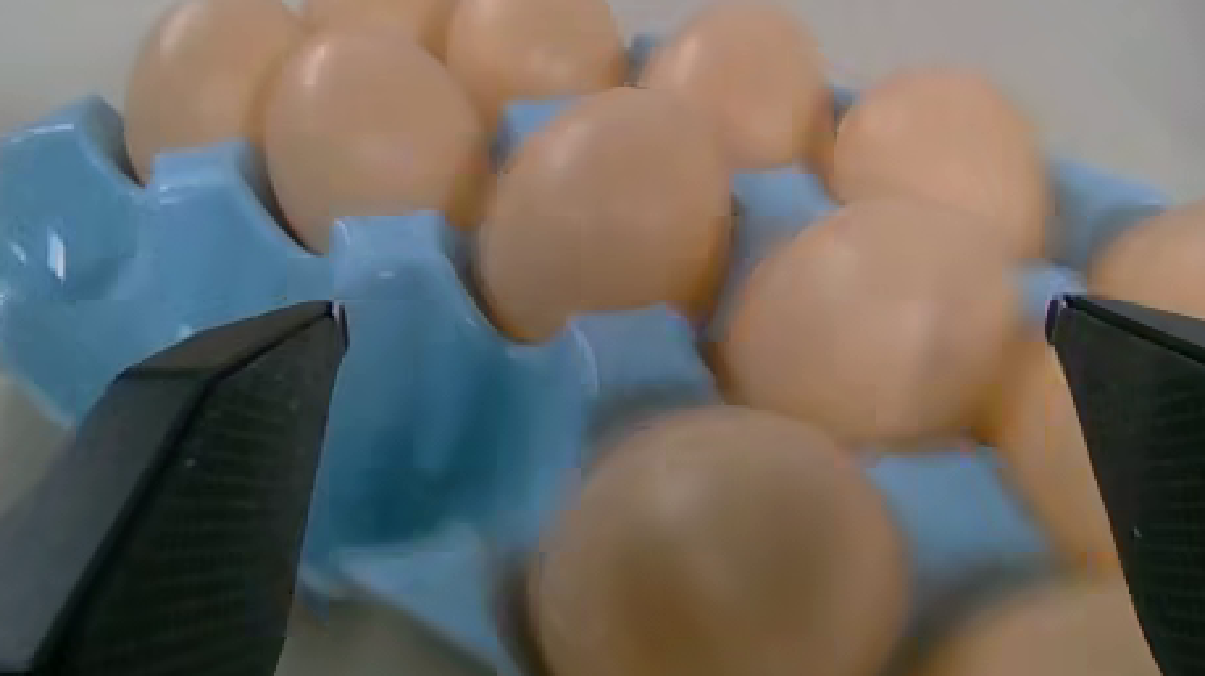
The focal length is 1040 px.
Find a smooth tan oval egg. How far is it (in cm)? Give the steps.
Location: (609, 206)
Endpoints: (480, 230), (729, 189)
Apparent size = √((729 − 480)² + (230 − 189)²) = 252 px
True size ≈ 4.1 cm
Distance from the camera = focal length × true size / apparent size = 1040 × 4.1 / 252 = 16.9 cm
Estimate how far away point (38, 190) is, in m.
0.20
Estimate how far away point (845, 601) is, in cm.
10.7
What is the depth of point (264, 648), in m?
0.08
